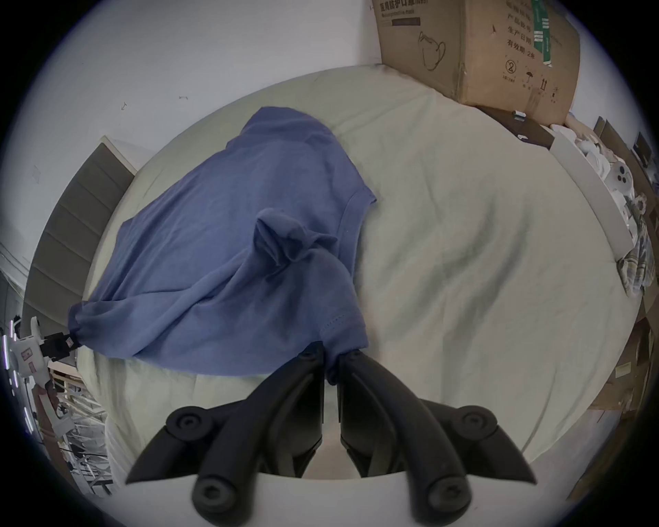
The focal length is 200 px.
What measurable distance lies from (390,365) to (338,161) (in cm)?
22.0

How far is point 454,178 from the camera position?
0.183m

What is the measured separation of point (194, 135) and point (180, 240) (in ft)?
1.916

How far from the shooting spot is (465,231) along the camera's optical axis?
6.08 inches

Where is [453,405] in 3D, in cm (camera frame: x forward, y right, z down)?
(10.0, 9.2, 10.5)

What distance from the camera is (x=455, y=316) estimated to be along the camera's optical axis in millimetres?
128

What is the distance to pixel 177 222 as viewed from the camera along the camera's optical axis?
248mm

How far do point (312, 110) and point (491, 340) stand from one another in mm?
463

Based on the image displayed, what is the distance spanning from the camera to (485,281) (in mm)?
132

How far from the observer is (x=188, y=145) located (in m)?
0.454

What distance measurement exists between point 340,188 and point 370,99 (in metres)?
0.297

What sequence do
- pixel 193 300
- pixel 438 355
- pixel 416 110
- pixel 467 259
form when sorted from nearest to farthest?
pixel 438 355 < pixel 467 259 < pixel 193 300 < pixel 416 110

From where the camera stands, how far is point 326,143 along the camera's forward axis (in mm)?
234

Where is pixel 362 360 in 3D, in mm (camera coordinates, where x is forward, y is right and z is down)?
(80, 15, 43)

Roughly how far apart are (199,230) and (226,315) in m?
0.141

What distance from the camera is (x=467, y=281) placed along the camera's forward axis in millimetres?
136

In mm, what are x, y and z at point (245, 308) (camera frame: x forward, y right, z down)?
(160, -75, 39)

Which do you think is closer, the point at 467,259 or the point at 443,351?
the point at 443,351

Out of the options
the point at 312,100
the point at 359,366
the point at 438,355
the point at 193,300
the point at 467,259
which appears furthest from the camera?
the point at 312,100

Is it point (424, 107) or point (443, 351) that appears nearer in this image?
point (443, 351)

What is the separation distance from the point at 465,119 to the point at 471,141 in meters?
0.096

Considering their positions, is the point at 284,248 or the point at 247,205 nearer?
the point at 284,248

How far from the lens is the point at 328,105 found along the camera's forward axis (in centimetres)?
32.3
